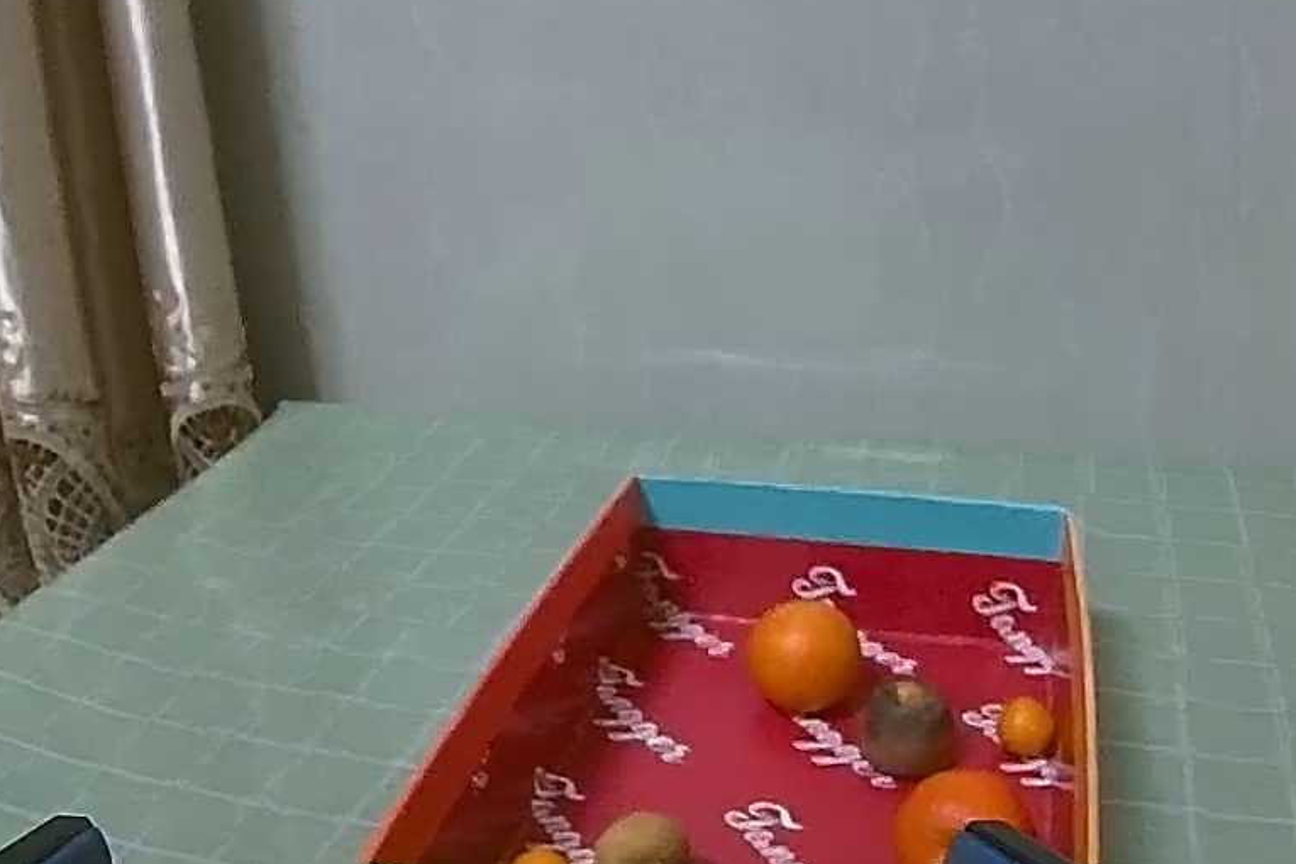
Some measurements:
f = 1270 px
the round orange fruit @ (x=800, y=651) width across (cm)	4
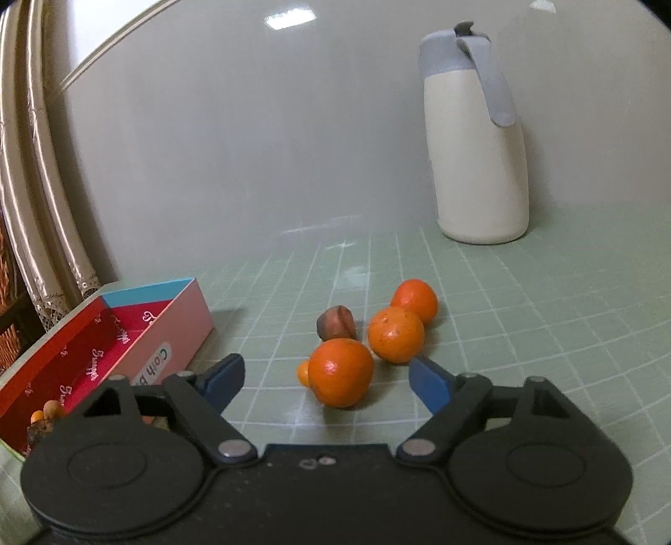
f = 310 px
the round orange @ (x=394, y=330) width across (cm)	4
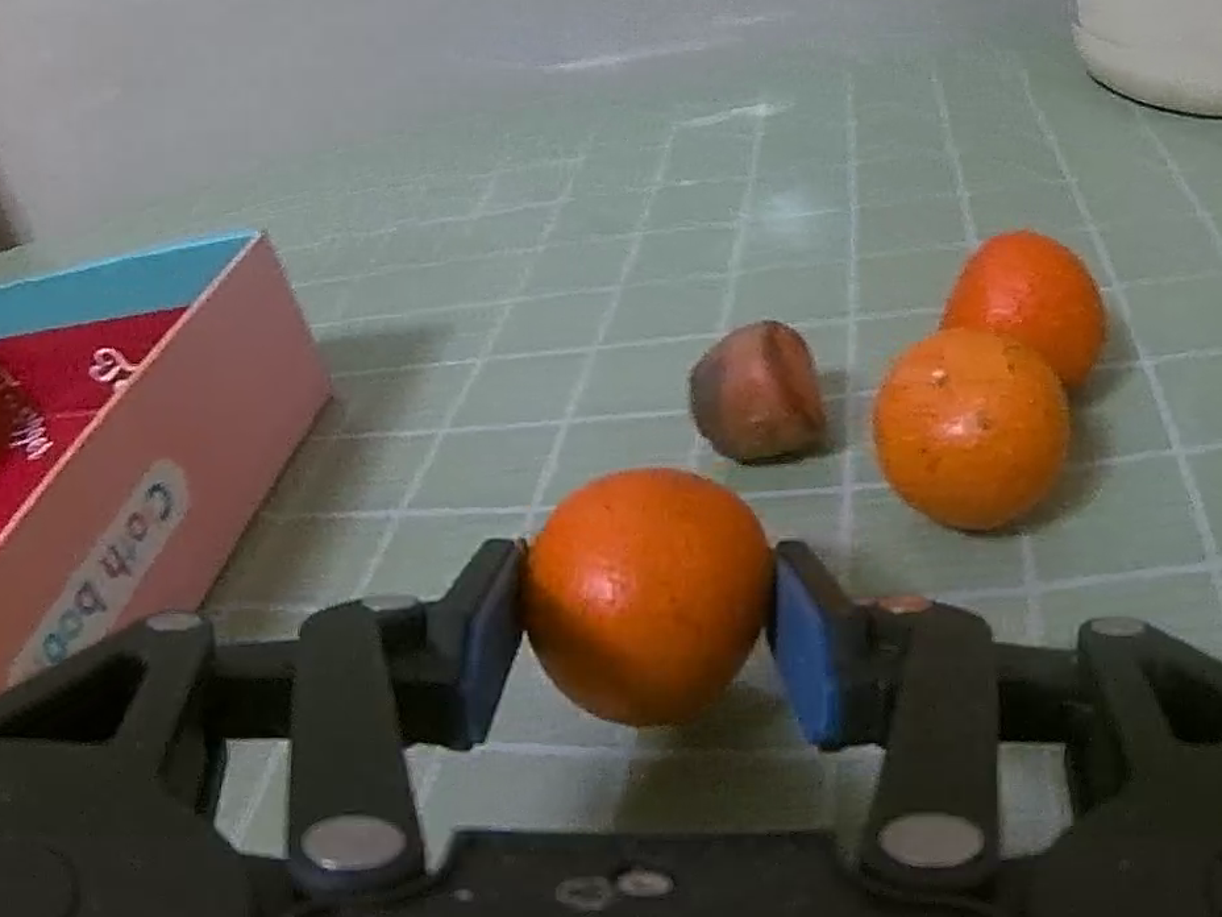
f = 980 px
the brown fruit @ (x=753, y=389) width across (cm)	3
